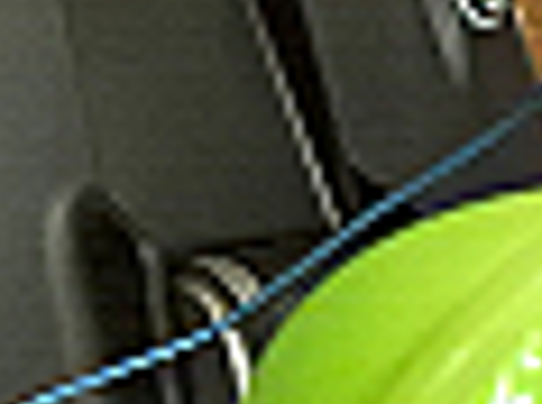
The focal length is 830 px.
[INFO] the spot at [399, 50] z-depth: 66.6 centimeters
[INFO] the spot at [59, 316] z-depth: 43.7 centimeters
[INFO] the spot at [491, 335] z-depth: 11.8 centimeters
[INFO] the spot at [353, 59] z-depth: 63.5 centimeters
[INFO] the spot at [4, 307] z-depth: 42.4 centimeters
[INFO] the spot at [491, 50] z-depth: 72.7 centimeters
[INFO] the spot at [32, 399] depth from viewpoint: 41.6 centimeters
